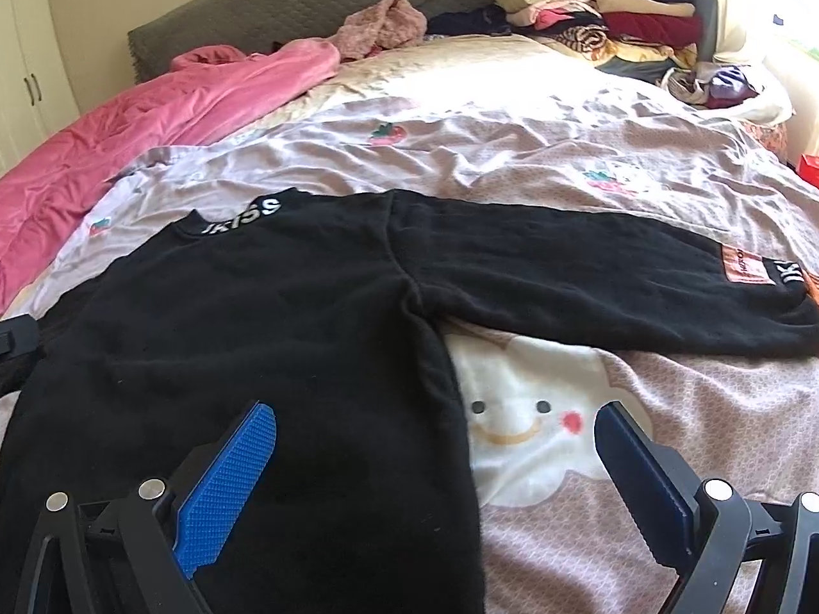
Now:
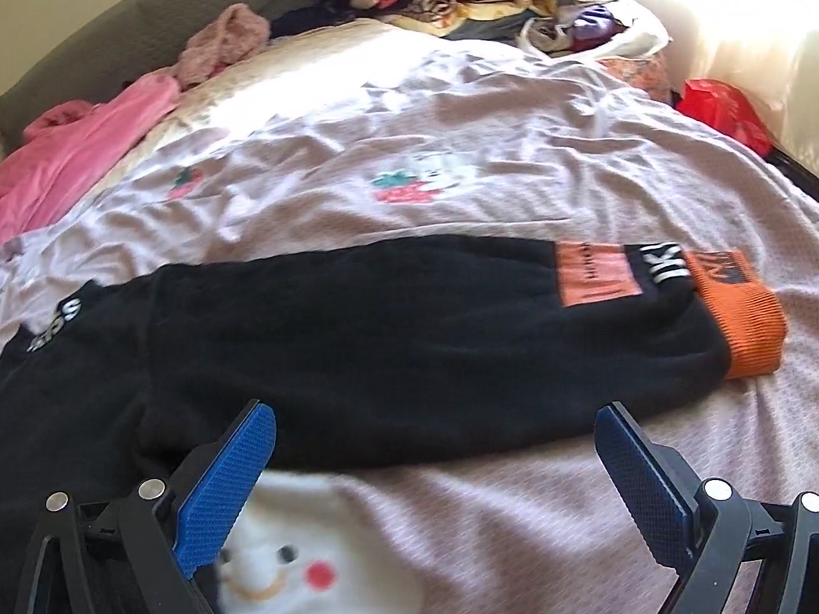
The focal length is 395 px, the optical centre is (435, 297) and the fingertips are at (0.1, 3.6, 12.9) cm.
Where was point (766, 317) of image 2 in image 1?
out of view
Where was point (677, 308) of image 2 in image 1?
[797, 300]
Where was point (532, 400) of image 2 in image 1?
[717, 326]
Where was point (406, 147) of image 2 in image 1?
[604, 154]
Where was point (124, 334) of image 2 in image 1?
[354, 232]
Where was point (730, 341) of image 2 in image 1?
out of view
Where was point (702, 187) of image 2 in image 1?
[813, 234]
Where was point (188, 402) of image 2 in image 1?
[456, 285]
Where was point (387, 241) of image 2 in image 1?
[612, 213]
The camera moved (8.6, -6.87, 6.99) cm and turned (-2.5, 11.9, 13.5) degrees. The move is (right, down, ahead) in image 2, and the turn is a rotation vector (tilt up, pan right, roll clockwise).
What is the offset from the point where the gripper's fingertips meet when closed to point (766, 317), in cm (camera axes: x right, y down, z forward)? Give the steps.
Same point in image 1: out of view, so can't triangulate
Estimated depth: about 14.8 cm
Right of the camera: about 16.8 cm
Down from the camera: about 1.0 cm
Offset = (right, down, depth) - fingertips = (16.8, 1.0, 14.8) - (0.1, 3.6, 12.9) = (16.7, -2.6, 1.9) cm
Between the fingers? no
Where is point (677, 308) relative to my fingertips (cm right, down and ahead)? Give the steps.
Same point in image 1: (797, 300)
Lens distortion: too large to triangulate
Estimated depth: about 17.3 cm
Right of the camera: about 12.2 cm
Down from the camera: about 0.6 cm
Offset = (right, down, depth) - fingertips = (12.2, 0.6, 17.3) - (0.1, 3.6, 12.9) = (12.1, -3.0, 4.4) cm
Between the fingers? no
